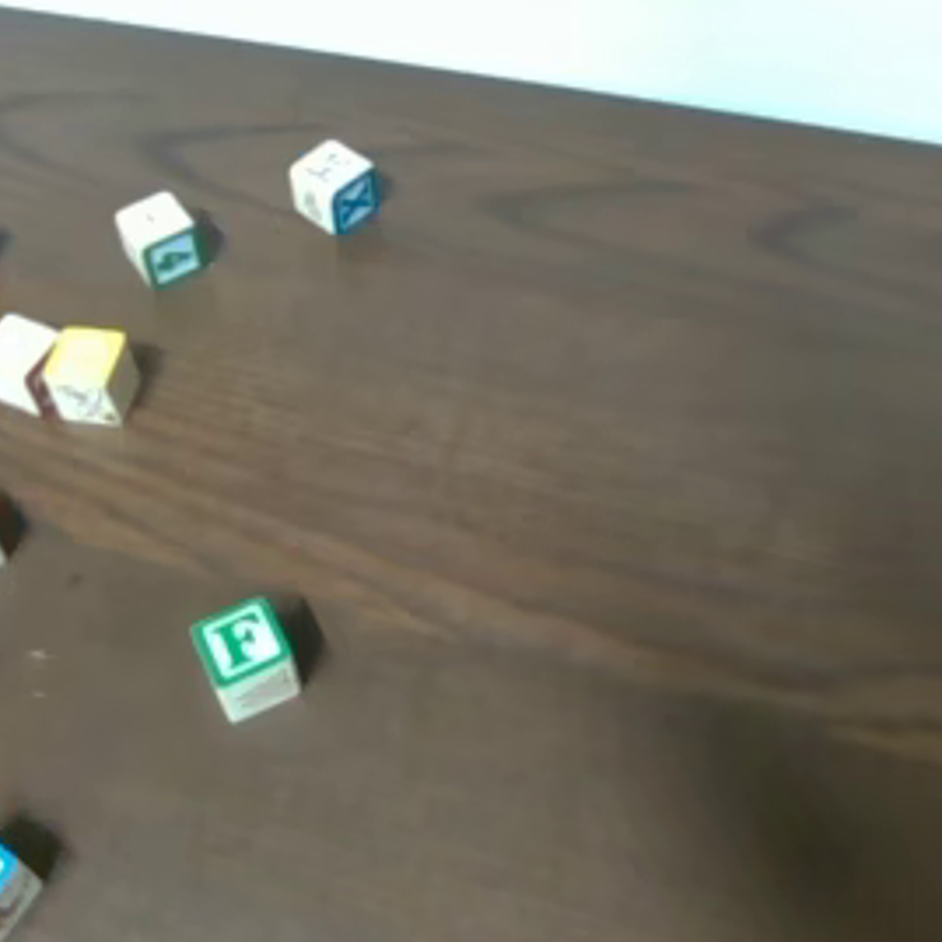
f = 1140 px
the green block breadth: 33 mm.
camera range to the green block: 413 mm.
